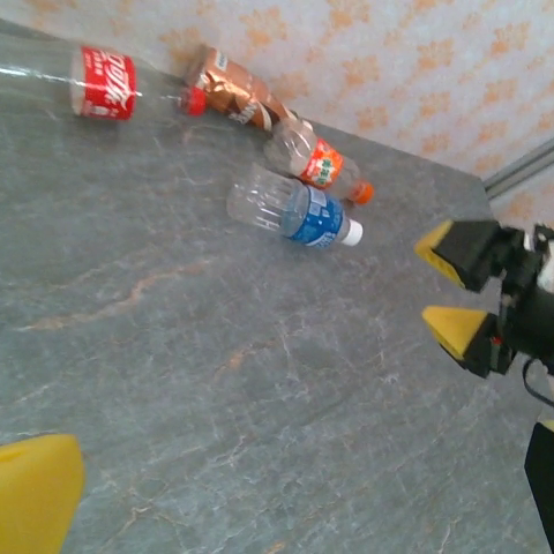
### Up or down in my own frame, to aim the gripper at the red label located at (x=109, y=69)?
Up.

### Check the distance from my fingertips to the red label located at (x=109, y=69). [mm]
~427 millimeters.

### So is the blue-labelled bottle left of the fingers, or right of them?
Left.

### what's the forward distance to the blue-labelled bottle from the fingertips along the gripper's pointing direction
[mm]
~397 millimeters.

